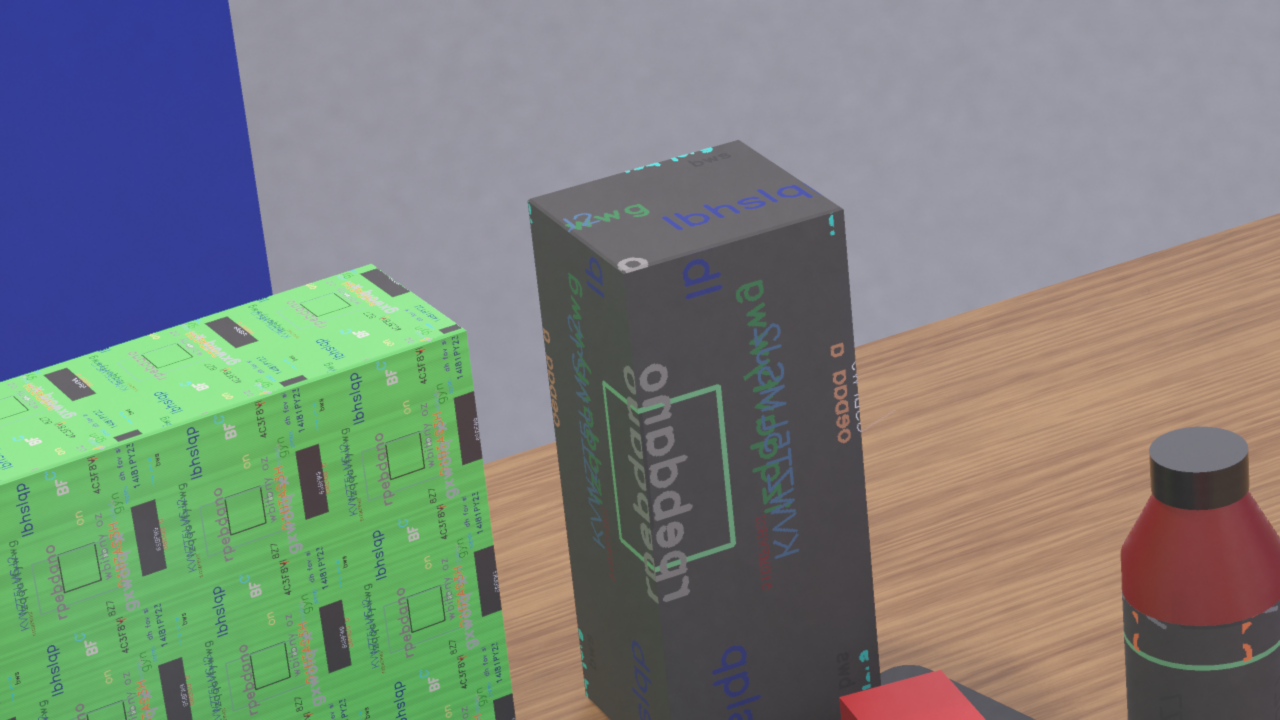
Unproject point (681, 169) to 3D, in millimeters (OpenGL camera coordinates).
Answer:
(13, 61, -1226)

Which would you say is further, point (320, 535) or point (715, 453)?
point (715, 453)

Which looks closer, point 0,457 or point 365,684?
point 0,457

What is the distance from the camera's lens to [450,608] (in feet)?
3.713

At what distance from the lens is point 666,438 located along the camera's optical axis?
3.899 feet

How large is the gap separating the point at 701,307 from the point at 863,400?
0.311 metres

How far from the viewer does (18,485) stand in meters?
1.044

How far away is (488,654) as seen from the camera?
1145mm

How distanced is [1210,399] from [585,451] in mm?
321

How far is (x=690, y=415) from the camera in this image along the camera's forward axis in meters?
1.189

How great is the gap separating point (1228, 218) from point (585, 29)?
804mm

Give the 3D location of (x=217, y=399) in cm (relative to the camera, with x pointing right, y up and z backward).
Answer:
(-11.9, -1.1, -107.4)

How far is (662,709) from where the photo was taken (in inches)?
48.54

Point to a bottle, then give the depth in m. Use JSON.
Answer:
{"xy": [1201, 587], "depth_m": 1.160}

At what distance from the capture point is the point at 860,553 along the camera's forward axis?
123.9 centimetres

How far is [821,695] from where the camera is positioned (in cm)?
125.2

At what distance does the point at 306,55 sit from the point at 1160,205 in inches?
37.34

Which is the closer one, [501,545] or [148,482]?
[148,482]
